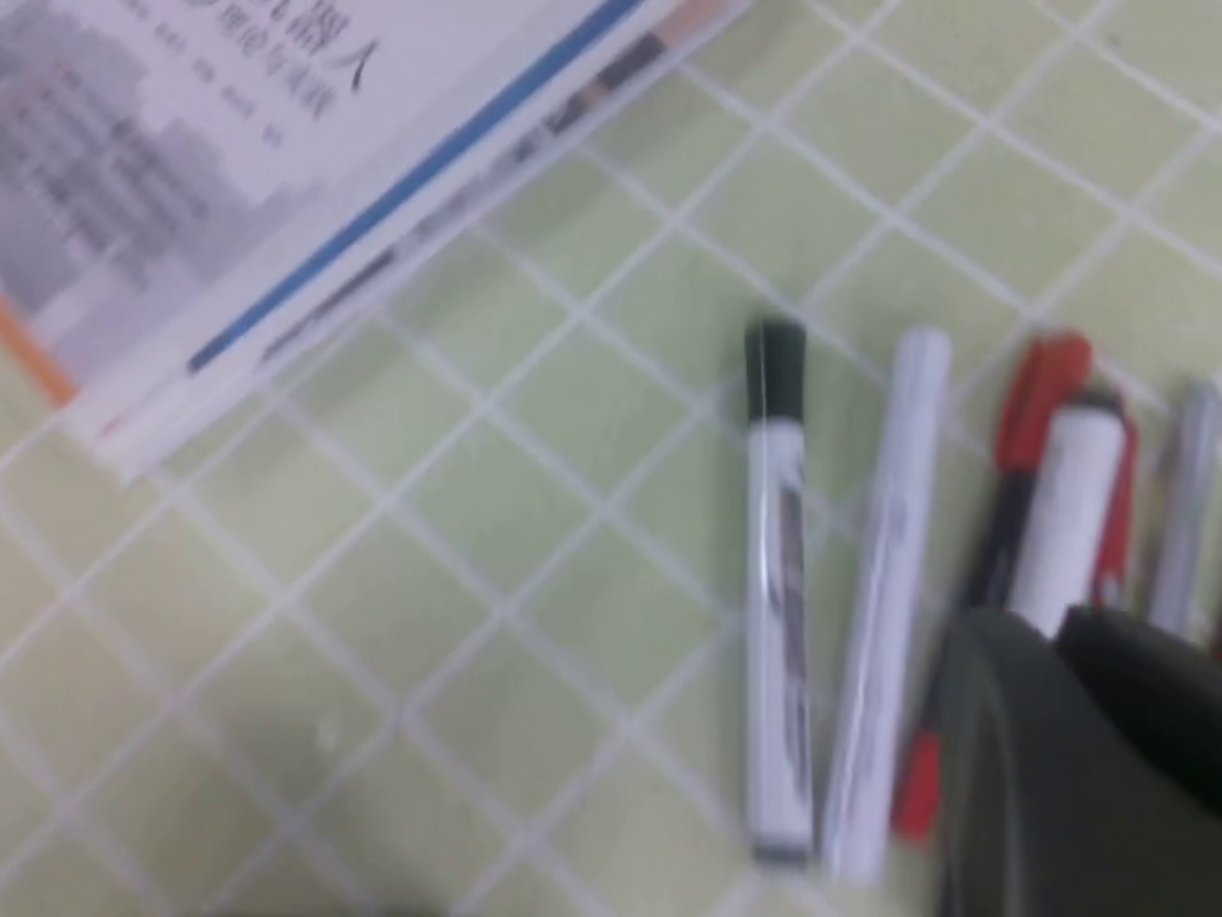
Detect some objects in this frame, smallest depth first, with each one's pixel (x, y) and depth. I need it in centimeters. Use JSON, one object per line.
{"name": "white marker", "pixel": [856, 820], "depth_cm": 27.5}
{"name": "white marker", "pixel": [779, 789], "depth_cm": 27.7}
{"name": "white marker", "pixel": [1062, 539], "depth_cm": 27.8}
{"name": "silver pen", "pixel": [1200, 421], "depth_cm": 29.4}
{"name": "red and black pen", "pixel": [1051, 371], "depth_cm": 29.9}
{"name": "book", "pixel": [195, 193], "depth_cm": 32.1}

